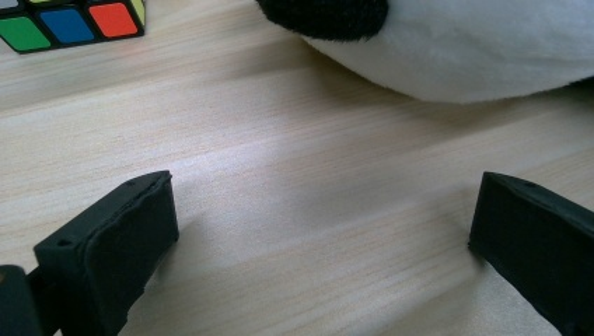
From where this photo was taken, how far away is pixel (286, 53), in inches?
Its depth is about 5.3 in.
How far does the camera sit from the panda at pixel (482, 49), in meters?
It's about 0.067 m away.
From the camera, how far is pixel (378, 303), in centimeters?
8.8 cm, roughly.
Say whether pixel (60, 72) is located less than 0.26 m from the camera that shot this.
yes
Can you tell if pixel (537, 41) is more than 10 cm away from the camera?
no
